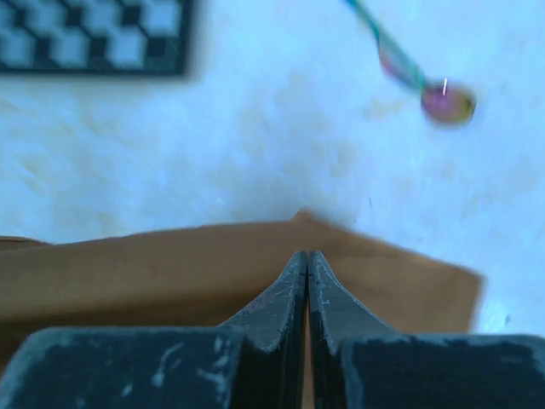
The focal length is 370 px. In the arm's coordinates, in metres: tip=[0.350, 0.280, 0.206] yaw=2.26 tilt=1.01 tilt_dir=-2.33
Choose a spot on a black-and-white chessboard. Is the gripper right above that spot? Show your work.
Black-and-white chessboard: at (115, 37)
Going straight down, the gripper lands at: (350, 257)
Error right in the image ≈ -0.248 m
Error up in the image ≈ 0.230 m
Image right, in the arm's axes = (cos(yaw), sin(yaw)) = (cos(2.26), sin(2.26)) = (-0.636, 0.772)
Image up, in the arm's axes = (-sin(yaw), cos(yaw)) = (-0.772, -0.636)
Move = error right · image right + error up · image up = -0.248 · (-0.636, 0.772) + 0.230 · (-0.772, -0.636) = (-0.020, -0.338) m
Target = tip + move = (0.350, 0.280) + (-0.020, -0.338) = (0.330, -0.058) m
Distance to move = √((-0.020)² + (-0.338)²) = 0.339 m
Lined up (within 0.02 m)? 0.339 ≥ 0.02, so no
